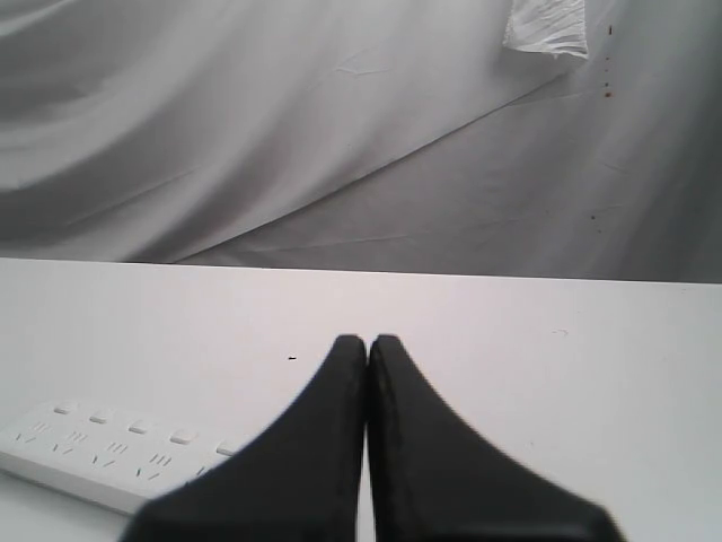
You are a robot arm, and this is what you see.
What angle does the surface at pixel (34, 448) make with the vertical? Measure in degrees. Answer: 90
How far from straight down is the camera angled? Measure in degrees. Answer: 67
